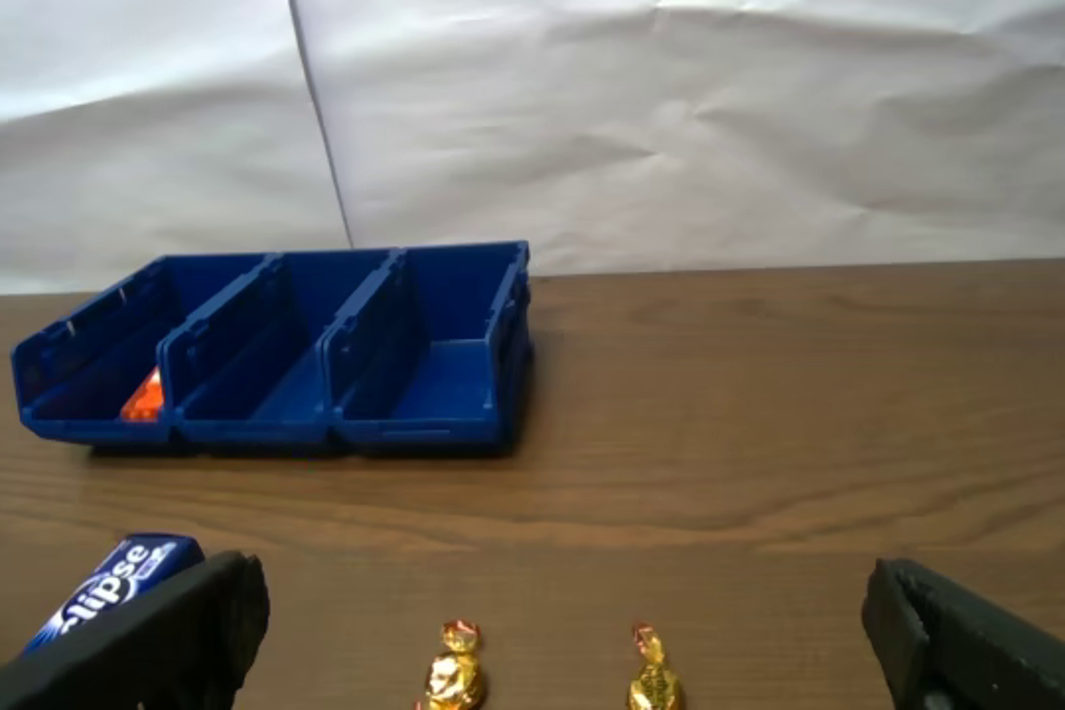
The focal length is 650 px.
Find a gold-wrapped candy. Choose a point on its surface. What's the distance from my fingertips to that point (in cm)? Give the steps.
Where the fingertips would meet: pixel (574, 559), depth ≈ 9.9 cm
Gold-wrapped candy: pixel (454, 679), depth ≈ 24.7 cm
Ahead = object depth - fingertip depth = 24.7 - 9.9 = 14.8 cm
Right of the fingertips ≈ -4.6 cm
Down from the fingertips ≈ 9.2 cm
Distance = √(ahead² + right² + down²) = √(14.8² + (-4.6)² + 9.2²) = 18.0 cm
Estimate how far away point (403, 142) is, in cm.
55.1
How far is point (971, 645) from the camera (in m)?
0.076
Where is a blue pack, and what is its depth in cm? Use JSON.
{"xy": [152, 555], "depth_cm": 30.0}
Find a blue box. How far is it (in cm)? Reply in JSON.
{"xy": [320, 348], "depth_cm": 35.5}
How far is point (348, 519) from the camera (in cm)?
34.6
